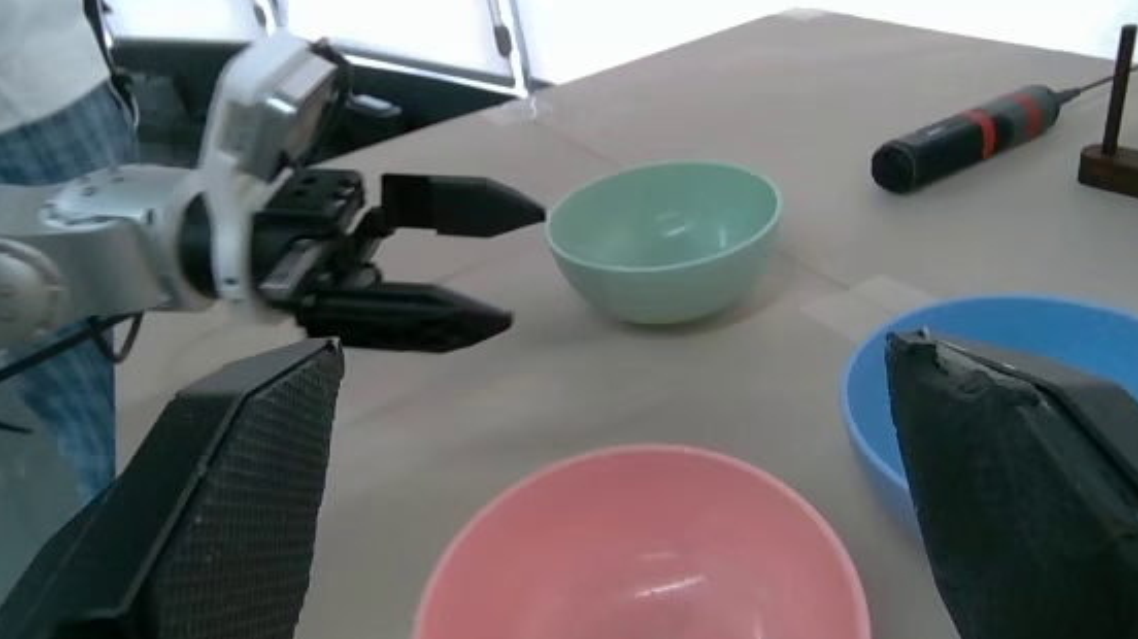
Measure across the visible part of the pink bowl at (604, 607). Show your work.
Actual span ~ 13.2 cm
Edge pixels: (421, 607), (864, 607)
Span in pixels = 864 - 421 = 443 px
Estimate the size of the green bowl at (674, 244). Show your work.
Actual span ~ 11.8 cm
Edge pixels: (549, 244), (772, 244)
Span in pixels = 772 - 549 = 223 px
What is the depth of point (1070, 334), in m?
0.324
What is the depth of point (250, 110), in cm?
30.0
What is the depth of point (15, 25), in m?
0.918
